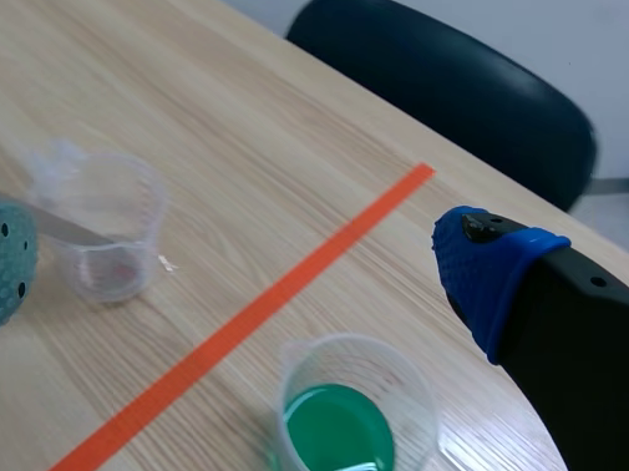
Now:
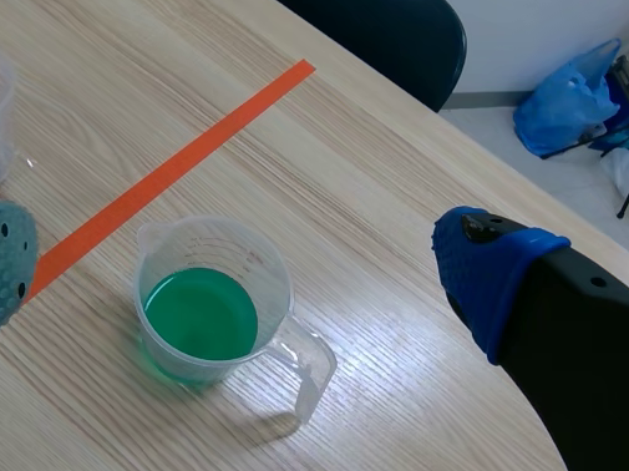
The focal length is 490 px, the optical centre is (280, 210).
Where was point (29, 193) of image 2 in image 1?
[168, 299]
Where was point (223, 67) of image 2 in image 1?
[345, 173]
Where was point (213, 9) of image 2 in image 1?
[333, 117]
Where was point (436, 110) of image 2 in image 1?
[565, 208]
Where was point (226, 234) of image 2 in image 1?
[365, 353]
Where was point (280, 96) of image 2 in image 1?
[402, 200]
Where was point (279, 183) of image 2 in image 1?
[406, 291]
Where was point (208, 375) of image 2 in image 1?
out of view
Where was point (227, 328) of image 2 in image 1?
[362, 452]
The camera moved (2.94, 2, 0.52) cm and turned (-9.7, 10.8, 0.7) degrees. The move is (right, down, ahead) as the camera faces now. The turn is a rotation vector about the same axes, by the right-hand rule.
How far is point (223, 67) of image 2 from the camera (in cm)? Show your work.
Match in image 1: (345, 173)
Lens distortion: small
Without the rotation = (345, 173) rotated by (9.7, -10.8, -0.7) degrees = (252, 88)
Parallax in x = 252 - 223 = 29 px
Pixels from centre = 252 - 280 = -28 px
Depth = (focal length * move right - pixels from centre * move ahead) / parallax = (490 * 2.94 - (-28) * 0.52) / 29 = (1440.6 - (-14.56)) / 29 = 1455.16 / 29 = 50.2 cm
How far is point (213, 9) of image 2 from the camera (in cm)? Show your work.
Match in image 1: (333, 117)
Lens distortion: small
Without the rotation = (333, 117) rotated by (9.7, -10.8, -0.7) degrees = (239, 27)
Parallax in x = 239 - 213 = 26 px
Pixels from centre = 239 - 280 = -41 px
Depth = (focal length * move right - pixels from centre * move ahead) / parallax = (490 * 2.94 - (-41) * 0.52) / 26 = (1440.6 - (-21.32)) / 26 = 1461.92 / 26 = 56.2 cm
